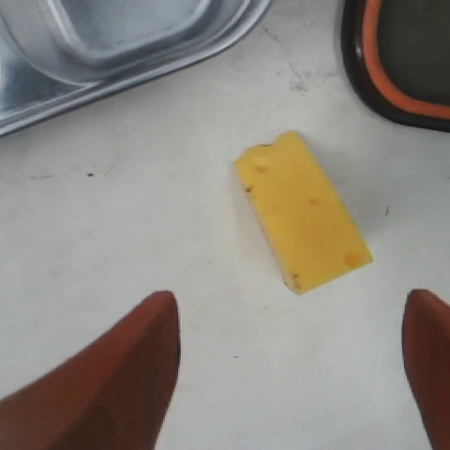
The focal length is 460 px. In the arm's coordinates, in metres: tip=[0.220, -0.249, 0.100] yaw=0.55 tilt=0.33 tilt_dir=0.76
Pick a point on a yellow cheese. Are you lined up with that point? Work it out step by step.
Yellow cheese: pixel (318, 244)
Going straight down, the gripper lands at: (219, 213)
Error right in the picture ≈ 0.031 m
Error up in the picture ≈ -0.003 m
Picture right, in the arm's axes = (cos(yaw), sin(yaw)) = (cos(0.55), sin(0.55)) = (0.853, 0.523)
Picture up, in the arm's axes = (-sin(yaw), cos(yaw)) = (-0.523, 0.853)
Move = error right × picture right + error up × picture up = 0.031 × (0.853, 0.523) + (-0.003) × (-0.523, 0.853) = (0.028, 0.014) m
Target = tip + move = (0.220, -0.249) + (0.028, 0.014) = (0.248, -0.235) m
Length of the move = √(0.028² + 0.014²) = 0.031 m
Lined up (within 0.02 m)? 0.031 ≥ 0.02, so no
